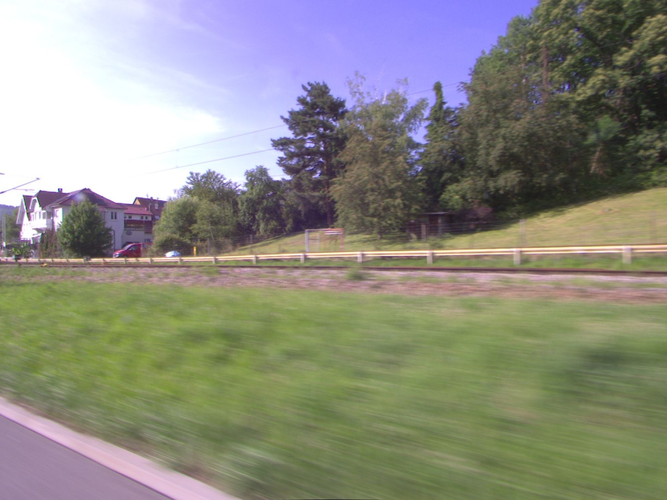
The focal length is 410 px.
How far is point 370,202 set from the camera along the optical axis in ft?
117

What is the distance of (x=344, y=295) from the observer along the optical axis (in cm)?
947

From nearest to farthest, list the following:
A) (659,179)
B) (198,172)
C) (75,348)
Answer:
1. (75,348)
2. (659,179)
3. (198,172)

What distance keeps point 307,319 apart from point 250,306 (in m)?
1.38

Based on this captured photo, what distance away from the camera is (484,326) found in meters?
5.77

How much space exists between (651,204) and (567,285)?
27.7 m

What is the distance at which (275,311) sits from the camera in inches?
281

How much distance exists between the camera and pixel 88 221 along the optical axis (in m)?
51.2

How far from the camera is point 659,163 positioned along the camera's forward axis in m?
36.1

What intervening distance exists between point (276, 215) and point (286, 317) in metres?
48.7

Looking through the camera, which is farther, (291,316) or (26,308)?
(26,308)

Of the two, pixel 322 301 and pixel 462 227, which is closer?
pixel 322 301

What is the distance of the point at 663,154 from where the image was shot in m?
40.7

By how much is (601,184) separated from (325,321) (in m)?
41.7

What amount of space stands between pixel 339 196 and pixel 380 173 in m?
5.06

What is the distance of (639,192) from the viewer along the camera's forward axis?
35.3 m

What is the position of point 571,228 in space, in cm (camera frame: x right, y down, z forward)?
(1672, -146, 2887)

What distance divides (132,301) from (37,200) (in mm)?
82034

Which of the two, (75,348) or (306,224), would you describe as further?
(306,224)

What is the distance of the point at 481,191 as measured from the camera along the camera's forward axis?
35.3 meters

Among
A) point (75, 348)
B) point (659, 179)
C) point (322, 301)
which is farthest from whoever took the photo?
point (659, 179)

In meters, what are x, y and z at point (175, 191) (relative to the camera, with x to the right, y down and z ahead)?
(-21.51, -7.60, 55.75)

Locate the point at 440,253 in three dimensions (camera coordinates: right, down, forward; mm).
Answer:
(5268, 198, 20291)
